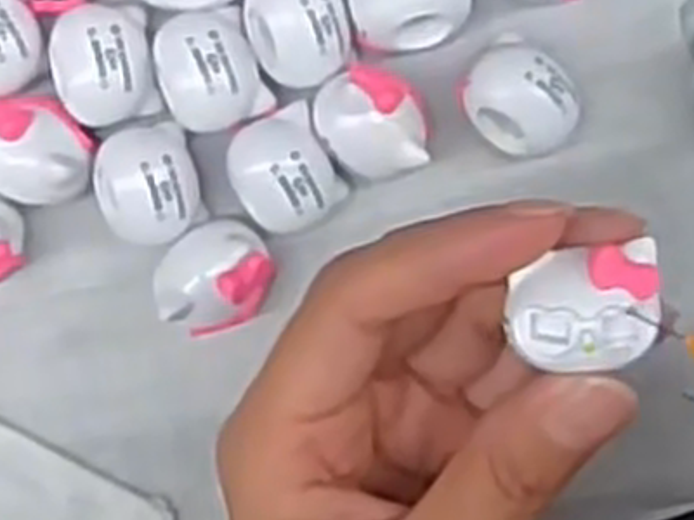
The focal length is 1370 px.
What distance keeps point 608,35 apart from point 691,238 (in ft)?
0.160

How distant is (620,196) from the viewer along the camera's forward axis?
30.2 cm

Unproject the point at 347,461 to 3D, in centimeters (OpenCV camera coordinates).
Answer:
(0.0, 3.6, 24.7)

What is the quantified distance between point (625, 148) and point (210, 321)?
0.098m

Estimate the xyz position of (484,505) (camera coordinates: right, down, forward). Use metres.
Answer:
(0.023, 0.041, 0.229)

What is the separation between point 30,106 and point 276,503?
0.348 ft

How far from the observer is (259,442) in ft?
0.791

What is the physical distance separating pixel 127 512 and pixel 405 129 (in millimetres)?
106

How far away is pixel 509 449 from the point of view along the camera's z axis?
227 mm

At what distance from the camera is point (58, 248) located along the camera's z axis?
31.0 centimetres

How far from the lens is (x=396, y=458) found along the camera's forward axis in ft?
0.854

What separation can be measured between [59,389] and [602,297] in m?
0.142

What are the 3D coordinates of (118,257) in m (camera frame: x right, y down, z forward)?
(-0.051, -0.001, 0.312)

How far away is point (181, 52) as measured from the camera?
0.930 ft

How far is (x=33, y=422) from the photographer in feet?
1.018

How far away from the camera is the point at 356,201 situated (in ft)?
0.993

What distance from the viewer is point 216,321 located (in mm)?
291
